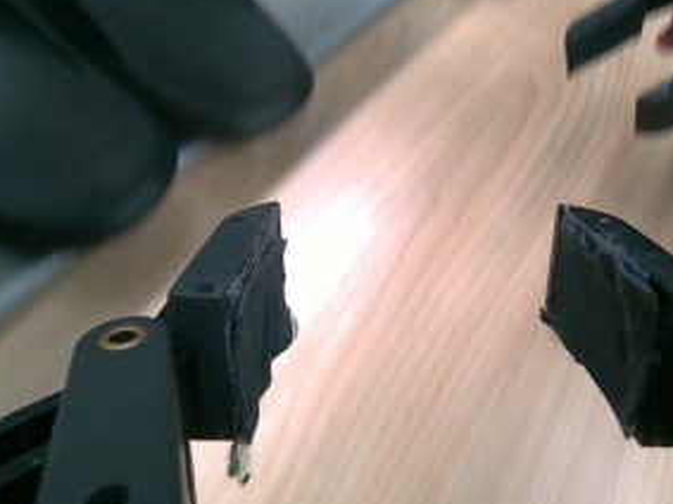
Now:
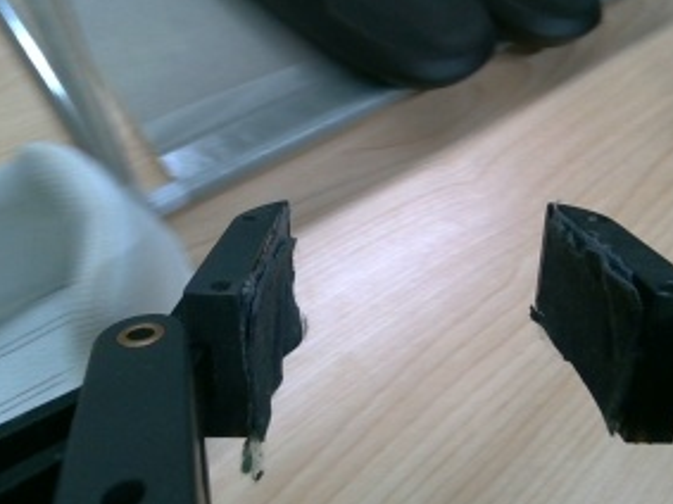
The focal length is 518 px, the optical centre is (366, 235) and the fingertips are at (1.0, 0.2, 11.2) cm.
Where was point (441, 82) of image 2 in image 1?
[121, 226]
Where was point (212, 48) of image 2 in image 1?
out of view
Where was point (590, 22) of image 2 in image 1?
[303, 93]
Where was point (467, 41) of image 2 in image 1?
[133, 168]
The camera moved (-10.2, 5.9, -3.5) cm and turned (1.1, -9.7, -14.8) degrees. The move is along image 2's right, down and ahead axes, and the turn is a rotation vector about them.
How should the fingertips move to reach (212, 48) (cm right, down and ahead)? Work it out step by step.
Same point in image 1: out of view, so can't triangulate
Depth: about 26.6 cm
Right of the camera = (x - centre x) * depth / focal length = (212 - 366) * 26.6 / 518 = -7.9 cm
Down from the camera = (y - centre y) * depth / focal length = (48 - 235) * 26.6 / 518 = -9.6 cm
From the fingertips = (right, down, depth) - fingertips = (-7.9, -9.6, 26.6) - (1.0, 0.2, 11.2) = (-8.9, -9.8, 15.4) cm
Is that point where the fingertips would close? no
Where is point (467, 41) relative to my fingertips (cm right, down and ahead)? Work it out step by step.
Same point in image 1: (133, 168)
Lens distortion: small
With the camera's turn undone = (133, 168) rotated by (-1.1, 9.7, 14.8) degrees = (253, 138)
Disparity in x = 253 - 467 = -214 px
Pixels from centre = 253 - 366 = -113 px
Depth = (focal length * move right - pixels from centre * move ahead) / disparity = (518 * (-10.2) - (-113) * (-3.5)) / (-214) = (-5283.6 - 395.5) / (-214) = -5679.1 / (-214) = 26.5 cm
Right of the camera = (x - centre x) * depth / focal length = (467 - 366) * 26.5 / 518 = 5.2 cm
Down from the camera = (y - centre y) * depth / focal length = (41 - 235) * 26.5 / 518 = -9.9 cm
From the fingertips = (right, down, depth) - fingertips = (5.2, -9.9, 26.5) - (1.0, 0.2, 11.2) = (4.2, -10.1, 15.3) cm
Is that point where the fingertips would close? no
